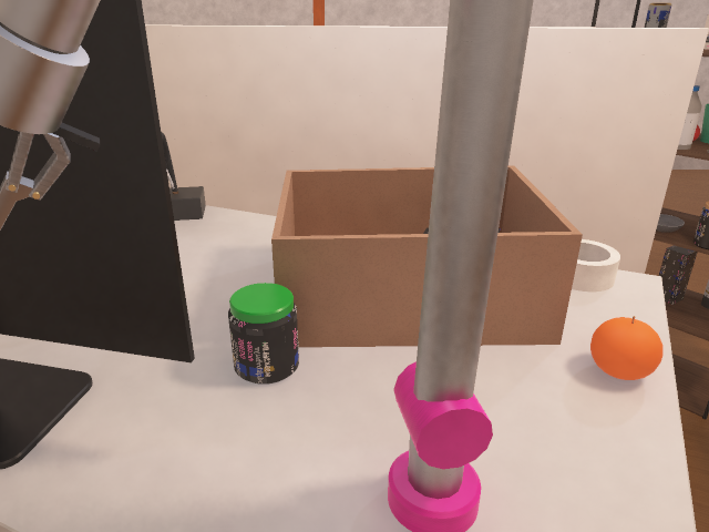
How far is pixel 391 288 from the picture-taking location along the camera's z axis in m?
0.776

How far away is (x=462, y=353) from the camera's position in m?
0.465

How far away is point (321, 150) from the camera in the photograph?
4.848 feet

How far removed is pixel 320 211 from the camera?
3.380ft

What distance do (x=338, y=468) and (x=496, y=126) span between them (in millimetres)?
401

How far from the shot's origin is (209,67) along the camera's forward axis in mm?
1496

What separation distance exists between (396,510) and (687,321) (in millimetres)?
1854

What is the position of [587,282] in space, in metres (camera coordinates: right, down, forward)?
(0.379, 0.026, 0.958)

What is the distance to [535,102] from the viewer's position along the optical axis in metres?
1.243

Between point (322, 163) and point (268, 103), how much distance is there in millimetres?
211

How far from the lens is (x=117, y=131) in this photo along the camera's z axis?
0.473m

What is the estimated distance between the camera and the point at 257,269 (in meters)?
1.030

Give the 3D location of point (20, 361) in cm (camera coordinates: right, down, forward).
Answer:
(-46.2, 13.3, 75.7)

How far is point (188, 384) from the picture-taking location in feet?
2.415

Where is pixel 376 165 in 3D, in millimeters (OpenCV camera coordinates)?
(53, -253, 1440)

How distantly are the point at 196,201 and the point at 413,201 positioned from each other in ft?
1.621

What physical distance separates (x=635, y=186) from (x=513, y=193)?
407 mm

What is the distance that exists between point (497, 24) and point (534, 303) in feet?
1.663
